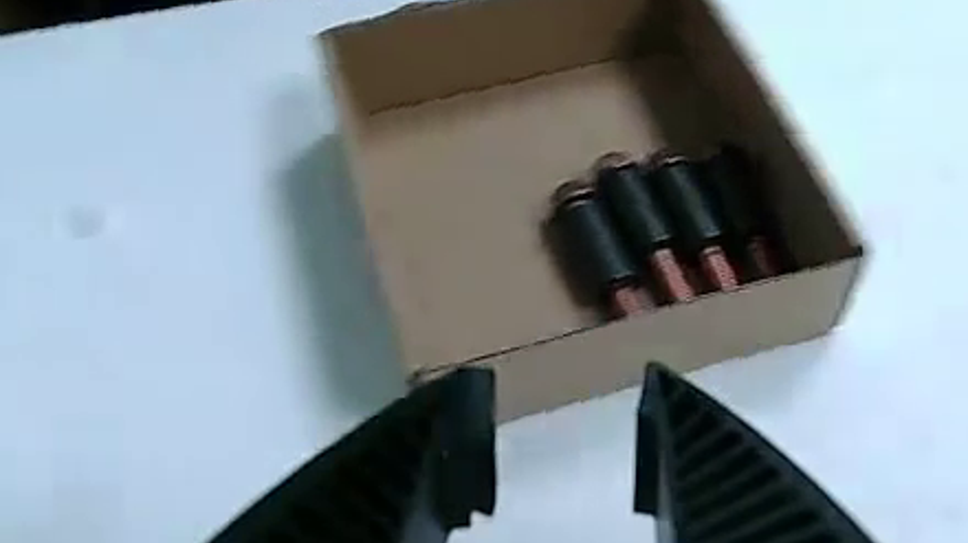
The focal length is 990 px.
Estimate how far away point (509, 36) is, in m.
0.401
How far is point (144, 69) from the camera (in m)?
0.434
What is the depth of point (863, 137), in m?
0.403
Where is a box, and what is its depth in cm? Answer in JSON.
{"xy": [482, 163], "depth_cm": 39.8}
